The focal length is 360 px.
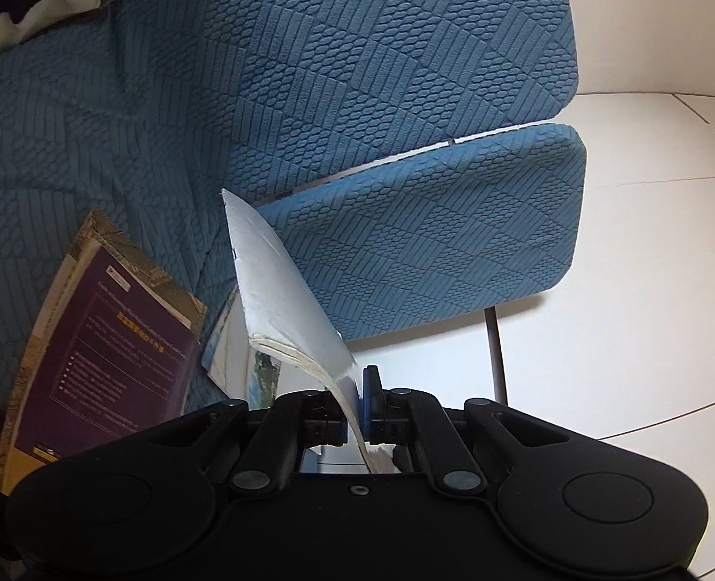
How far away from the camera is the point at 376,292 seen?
638 millimetres

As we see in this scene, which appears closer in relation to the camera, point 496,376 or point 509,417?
point 509,417

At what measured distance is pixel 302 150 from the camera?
17.41 inches

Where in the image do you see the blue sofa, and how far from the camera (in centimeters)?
(384, 106), 40.2 centimeters

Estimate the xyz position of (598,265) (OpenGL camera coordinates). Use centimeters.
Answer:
(58.8, 5.9, -73.4)

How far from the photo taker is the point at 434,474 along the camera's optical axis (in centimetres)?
6.2

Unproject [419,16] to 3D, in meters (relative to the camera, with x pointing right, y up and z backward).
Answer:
(0.070, 0.310, -0.316)

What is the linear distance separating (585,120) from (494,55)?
997 millimetres

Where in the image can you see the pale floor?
(649, 226)

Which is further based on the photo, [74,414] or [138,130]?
[138,130]

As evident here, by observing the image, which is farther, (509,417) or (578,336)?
(578,336)

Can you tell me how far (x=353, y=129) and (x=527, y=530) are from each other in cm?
45.2

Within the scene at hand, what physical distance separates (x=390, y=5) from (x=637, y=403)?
0.804 metres

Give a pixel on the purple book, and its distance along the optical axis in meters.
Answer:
(105, 351), 0.244 meters

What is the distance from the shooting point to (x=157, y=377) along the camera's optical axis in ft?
0.969

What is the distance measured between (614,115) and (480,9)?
1113 mm

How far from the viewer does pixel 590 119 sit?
100.5 centimetres

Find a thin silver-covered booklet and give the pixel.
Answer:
[283,293]

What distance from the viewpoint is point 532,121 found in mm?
402

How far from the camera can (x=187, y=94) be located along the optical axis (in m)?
0.371

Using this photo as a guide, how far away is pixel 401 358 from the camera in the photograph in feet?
2.655
